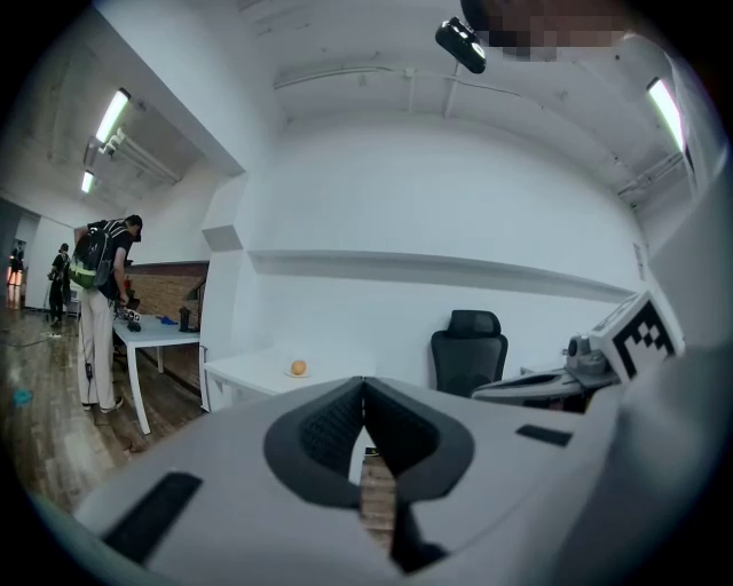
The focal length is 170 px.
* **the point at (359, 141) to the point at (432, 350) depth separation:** 188mm
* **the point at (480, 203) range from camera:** 1067mm
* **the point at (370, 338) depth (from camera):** 1165mm
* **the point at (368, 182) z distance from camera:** 1161mm
